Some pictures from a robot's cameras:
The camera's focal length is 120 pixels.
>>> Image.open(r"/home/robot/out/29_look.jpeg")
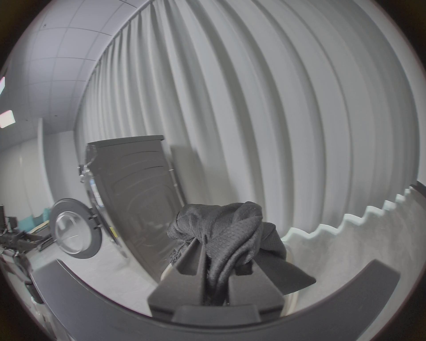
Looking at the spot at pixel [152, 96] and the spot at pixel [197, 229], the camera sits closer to the spot at pixel [197, 229].
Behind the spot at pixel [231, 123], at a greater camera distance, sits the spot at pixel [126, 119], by 0.331m.
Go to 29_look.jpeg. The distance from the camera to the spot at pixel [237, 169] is 0.671m.
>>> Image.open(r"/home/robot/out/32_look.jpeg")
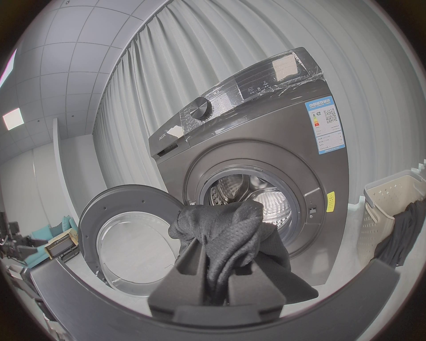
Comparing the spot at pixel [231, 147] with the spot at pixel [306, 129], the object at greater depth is the spot at pixel [231, 147].
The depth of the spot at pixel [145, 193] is 0.339m.
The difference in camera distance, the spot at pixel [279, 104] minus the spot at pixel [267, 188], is -0.358m.
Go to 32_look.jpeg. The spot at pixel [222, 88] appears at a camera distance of 0.249m.
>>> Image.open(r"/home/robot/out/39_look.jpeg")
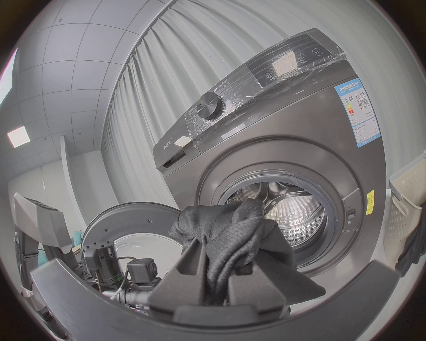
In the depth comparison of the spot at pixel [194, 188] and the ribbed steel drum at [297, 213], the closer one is the spot at pixel [194, 188].
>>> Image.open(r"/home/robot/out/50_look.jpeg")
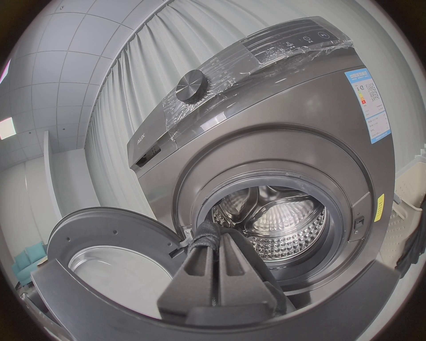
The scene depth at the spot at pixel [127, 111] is 1.035m.
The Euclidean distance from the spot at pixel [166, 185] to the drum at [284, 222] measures 0.499m.
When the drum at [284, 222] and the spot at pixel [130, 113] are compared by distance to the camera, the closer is the drum at [284, 222].
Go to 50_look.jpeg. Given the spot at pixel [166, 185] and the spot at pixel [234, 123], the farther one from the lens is the spot at pixel [166, 185].
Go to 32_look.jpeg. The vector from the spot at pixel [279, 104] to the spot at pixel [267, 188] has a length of 0.448m.
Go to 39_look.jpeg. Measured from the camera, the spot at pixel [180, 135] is 0.303m away.
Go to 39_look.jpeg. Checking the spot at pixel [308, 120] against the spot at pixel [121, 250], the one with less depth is the spot at pixel [308, 120].
